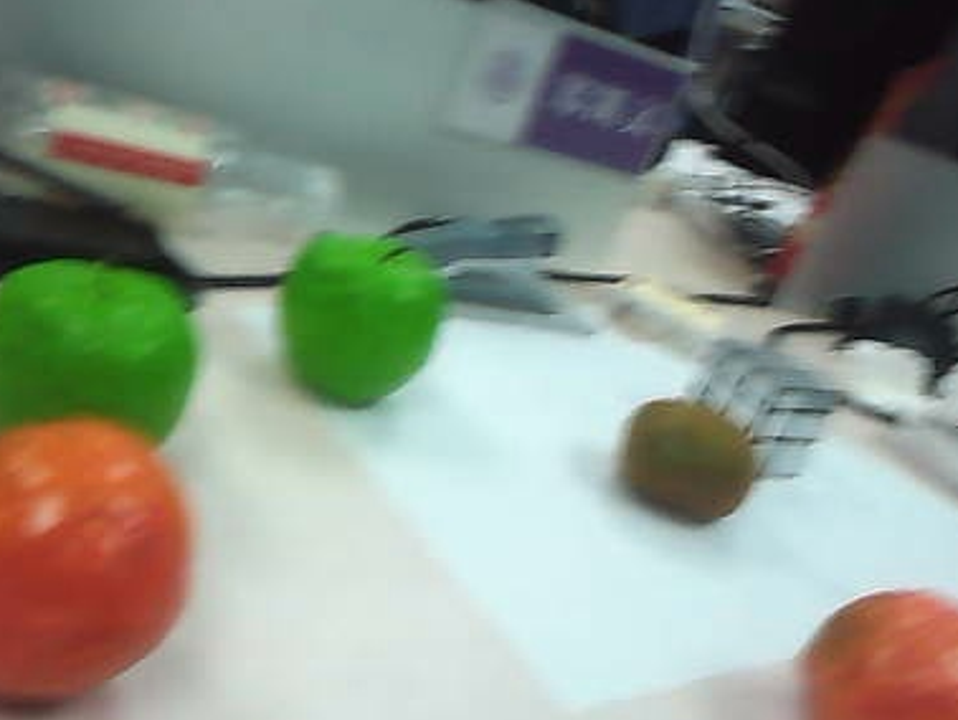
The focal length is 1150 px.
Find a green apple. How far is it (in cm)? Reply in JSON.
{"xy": [363, 300], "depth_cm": 52.5}
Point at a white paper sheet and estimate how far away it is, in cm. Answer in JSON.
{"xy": [617, 599], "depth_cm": 49.7}
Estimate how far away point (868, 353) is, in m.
0.905
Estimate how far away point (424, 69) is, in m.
0.734
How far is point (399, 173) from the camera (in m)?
0.772
